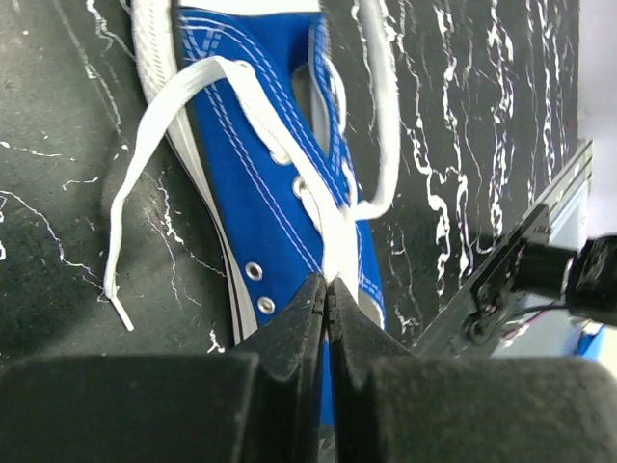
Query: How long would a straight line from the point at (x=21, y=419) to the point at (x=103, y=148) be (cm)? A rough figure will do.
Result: Approx. 16 cm
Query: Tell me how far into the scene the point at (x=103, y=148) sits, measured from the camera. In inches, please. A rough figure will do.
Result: Approx. 7 in
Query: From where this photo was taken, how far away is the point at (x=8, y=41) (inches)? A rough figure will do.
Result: Approx. 6 in
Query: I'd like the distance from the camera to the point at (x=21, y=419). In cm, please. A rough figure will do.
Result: Approx. 3 cm
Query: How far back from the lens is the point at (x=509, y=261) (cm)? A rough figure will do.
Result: Approx. 46 cm
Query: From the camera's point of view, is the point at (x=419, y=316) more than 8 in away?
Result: Yes
